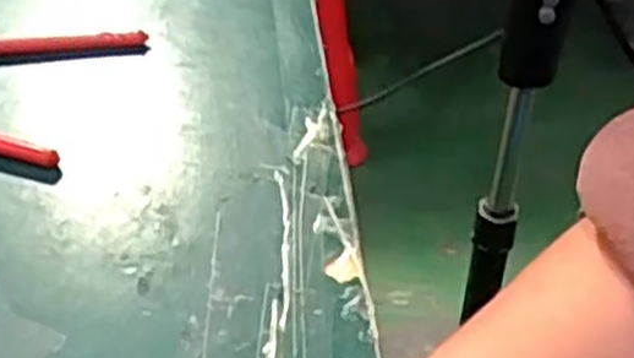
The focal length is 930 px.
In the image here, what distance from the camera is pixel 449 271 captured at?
56.23 inches

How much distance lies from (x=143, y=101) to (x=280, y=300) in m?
0.150

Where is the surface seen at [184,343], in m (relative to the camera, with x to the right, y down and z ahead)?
(-0.048, 0.060, 0.340)

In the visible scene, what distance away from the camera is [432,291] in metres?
1.427

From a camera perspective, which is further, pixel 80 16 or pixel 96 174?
pixel 80 16

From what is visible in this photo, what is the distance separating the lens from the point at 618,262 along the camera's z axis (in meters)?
0.285

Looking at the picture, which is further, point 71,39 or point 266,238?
point 71,39

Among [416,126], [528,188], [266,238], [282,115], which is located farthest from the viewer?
[416,126]

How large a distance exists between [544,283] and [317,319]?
0.094 m

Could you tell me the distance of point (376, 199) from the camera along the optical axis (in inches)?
64.83

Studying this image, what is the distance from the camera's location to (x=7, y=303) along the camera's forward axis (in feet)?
1.168

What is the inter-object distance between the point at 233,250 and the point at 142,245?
36 millimetres

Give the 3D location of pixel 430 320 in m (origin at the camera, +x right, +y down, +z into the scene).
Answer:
(0.163, 0.203, 1.319)

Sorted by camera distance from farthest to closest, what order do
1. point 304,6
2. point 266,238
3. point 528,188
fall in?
point 528,188, point 304,6, point 266,238

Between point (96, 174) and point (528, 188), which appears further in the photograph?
point (528, 188)

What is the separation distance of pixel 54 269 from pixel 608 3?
203.9 centimetres

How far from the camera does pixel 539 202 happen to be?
1.541m

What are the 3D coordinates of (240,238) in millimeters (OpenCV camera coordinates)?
(-31, 25, 384)

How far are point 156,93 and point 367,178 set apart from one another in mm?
1190

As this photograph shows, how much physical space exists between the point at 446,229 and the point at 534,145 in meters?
0.247

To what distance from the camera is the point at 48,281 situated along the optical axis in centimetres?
36.7

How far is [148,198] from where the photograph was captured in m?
0.401

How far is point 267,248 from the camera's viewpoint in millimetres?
381
